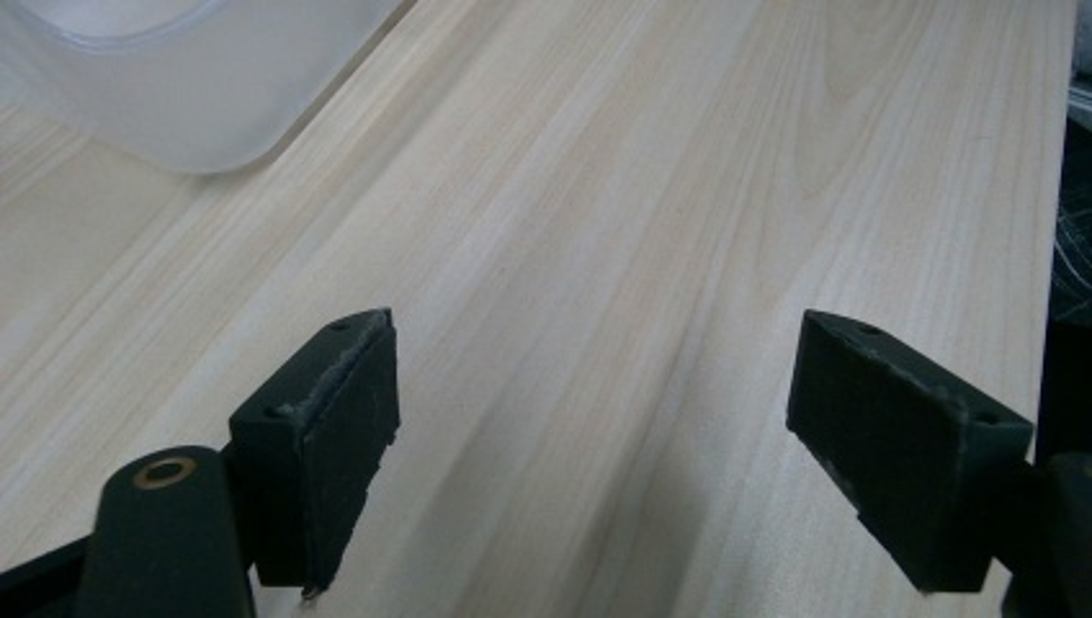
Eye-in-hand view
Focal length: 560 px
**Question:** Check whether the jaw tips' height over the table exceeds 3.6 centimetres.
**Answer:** nope

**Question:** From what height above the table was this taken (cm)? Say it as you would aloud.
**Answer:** thirteen centimetres

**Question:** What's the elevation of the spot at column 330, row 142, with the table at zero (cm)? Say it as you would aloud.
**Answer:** zero centimetres

